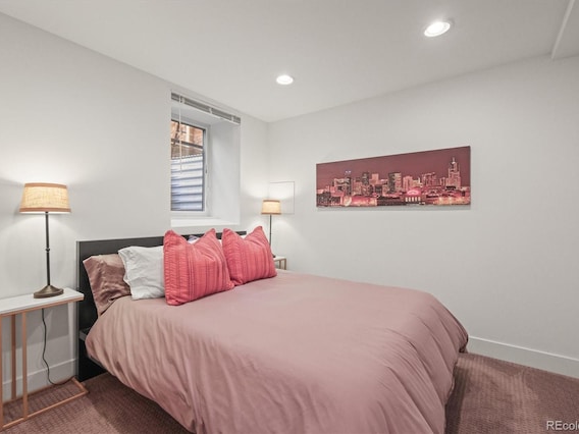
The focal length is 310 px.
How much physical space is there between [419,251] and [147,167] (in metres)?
2.71

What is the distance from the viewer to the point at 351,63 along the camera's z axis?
2670 mm

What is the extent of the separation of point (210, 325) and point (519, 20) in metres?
2.76

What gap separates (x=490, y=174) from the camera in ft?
9.03

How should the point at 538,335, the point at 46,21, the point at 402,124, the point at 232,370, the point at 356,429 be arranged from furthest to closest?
the point at 402,124 > the point at 538,335 > the point at 46,21 > the point at 232,370 > the point at 356,429

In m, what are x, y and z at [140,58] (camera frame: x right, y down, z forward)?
(-1.24, -1.32, 2.60)

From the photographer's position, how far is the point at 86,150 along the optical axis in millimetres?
2449

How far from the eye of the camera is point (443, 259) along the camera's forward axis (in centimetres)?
298

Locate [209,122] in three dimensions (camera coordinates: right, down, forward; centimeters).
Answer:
(-101, -119, 395)

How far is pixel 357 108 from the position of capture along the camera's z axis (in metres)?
3.52

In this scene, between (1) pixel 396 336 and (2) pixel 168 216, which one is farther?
(2) pixel 168 216

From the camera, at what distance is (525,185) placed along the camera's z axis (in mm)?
2614

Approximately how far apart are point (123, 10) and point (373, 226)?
9.18 ft

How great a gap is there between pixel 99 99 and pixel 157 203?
97cm

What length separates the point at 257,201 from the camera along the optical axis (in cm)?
413

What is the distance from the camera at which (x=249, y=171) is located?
157 inches

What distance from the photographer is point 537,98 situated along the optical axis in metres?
2.56

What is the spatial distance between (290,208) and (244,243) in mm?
1430

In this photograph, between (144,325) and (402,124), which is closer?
(144,325)

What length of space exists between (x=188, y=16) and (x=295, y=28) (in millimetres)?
720

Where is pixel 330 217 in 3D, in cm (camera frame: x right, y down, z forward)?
(48, 1, 371)

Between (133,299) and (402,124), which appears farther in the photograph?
(402,124)

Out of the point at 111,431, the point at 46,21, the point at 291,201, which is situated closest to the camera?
the point at 111,431
